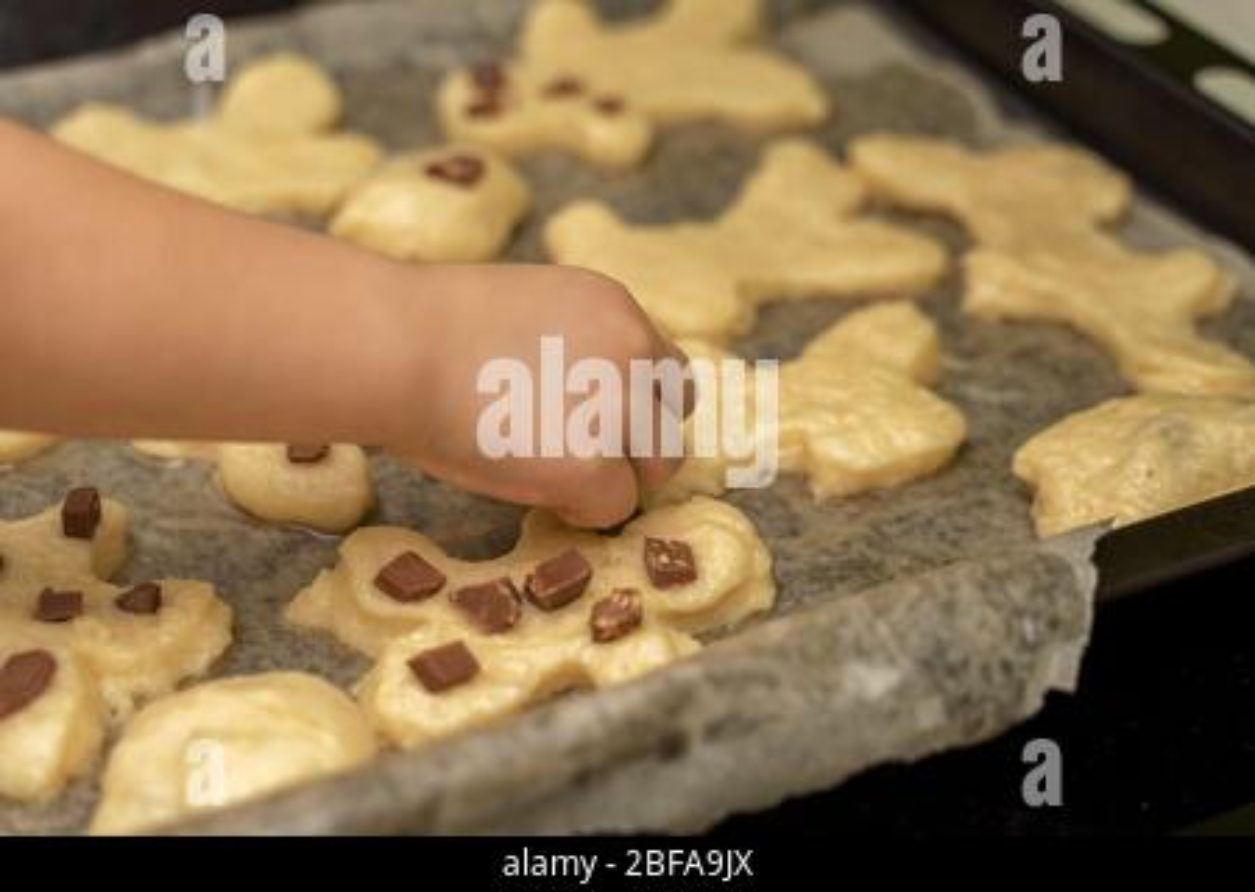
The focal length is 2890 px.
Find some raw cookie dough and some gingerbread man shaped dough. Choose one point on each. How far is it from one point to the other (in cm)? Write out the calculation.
Raw cookie dough: pixel (539, 542), depth ~ 55.4 cm
Gingerbread man shaped dough: pixel (534, 611), depth ~ 53.5 cm
Offset in the image plane ~ 1.2 cm
Depth offset = 55.4 - 53.5 = 1.9 cm
Distance = sqrt(offset in the image plane**2 + depth offset**2) = sqrt(1.2**2 + 1.9**2) = 2.2 cm
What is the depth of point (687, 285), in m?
0.628
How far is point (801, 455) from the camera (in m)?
0.584
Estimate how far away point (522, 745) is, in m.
0.449
